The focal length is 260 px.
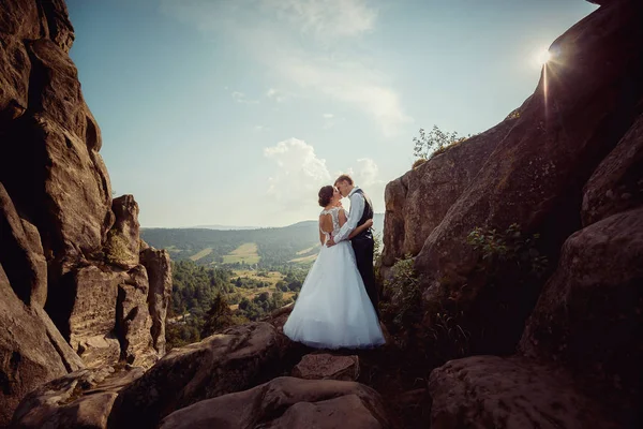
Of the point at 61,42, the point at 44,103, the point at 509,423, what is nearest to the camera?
the point at 509,423

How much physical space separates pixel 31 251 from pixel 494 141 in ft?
75.8

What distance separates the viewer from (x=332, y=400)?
11.2ft

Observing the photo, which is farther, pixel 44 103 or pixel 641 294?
pixel 44 103

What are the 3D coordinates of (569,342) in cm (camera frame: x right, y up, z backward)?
(289, -149, -304)

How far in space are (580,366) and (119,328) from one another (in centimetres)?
2530

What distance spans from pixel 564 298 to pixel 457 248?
2.75m

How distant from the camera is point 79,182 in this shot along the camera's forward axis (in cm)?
1734

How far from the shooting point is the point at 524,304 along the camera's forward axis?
4.71 meters

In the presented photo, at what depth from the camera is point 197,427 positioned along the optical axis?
3426 mm

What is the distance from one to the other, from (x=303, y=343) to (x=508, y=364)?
4.51 m

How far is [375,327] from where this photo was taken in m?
6.30

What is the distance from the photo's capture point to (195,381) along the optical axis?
5.34 m

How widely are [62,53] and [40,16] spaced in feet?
7.59

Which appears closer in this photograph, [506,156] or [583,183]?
[583,183]

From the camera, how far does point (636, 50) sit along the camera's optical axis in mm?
4648

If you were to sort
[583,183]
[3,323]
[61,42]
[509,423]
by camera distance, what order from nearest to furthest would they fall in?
[509,423] < [583,183] < [3,323] < [61,42]

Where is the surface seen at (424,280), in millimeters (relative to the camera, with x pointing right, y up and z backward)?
(2564, -1634, -6473)

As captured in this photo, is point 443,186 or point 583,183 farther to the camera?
point 443,186

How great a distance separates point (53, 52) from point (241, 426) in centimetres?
2636

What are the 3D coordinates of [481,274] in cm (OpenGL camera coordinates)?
(320, -119, -522)

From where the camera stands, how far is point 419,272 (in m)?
6.76

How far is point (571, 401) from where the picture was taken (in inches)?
98.3
